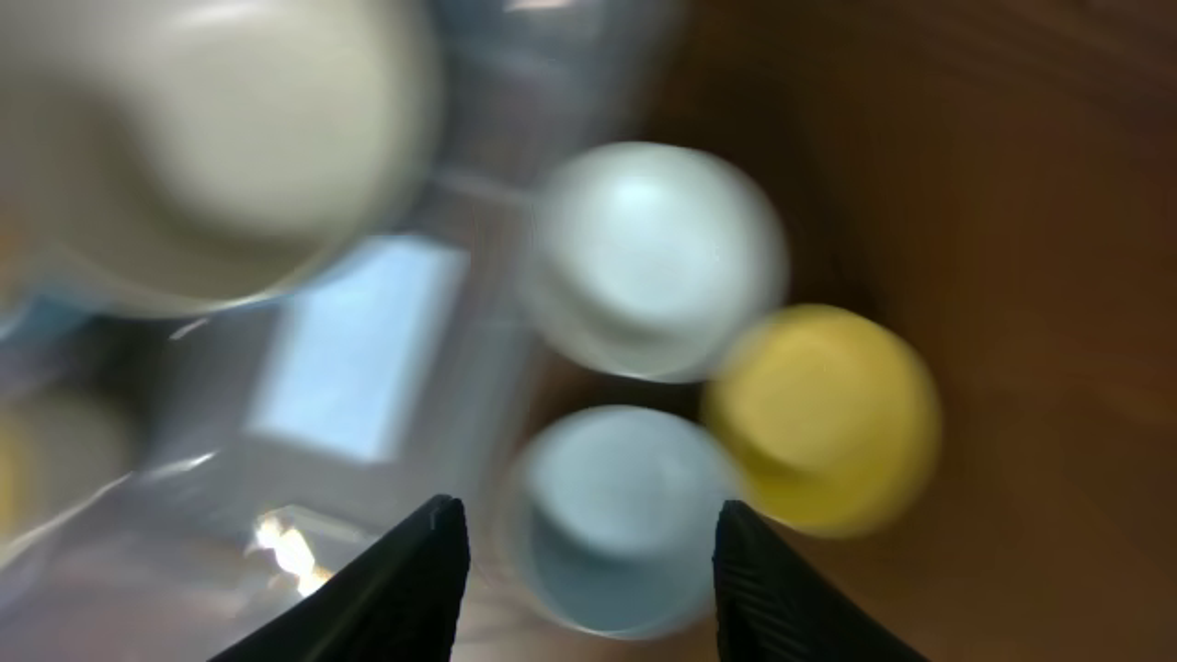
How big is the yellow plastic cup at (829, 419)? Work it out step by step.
True size ≈ 15.3 cm
Edge pixels: (770, 318), (889, 521)
Size in the image = √((889 - 770)² + (521 - 318)²) = 235 px
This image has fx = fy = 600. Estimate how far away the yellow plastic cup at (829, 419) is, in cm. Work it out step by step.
Depth = focal length × true size / size in the image = 600 × 15.3 / 235 = 39.1 cm
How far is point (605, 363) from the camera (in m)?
0.35
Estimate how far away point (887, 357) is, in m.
0.37
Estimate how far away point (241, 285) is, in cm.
25.7
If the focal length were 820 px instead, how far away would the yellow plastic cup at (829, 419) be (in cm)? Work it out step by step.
Depth = focal length × true size / size in the image = 820 × 15.3 / 235 = 53.4 cm
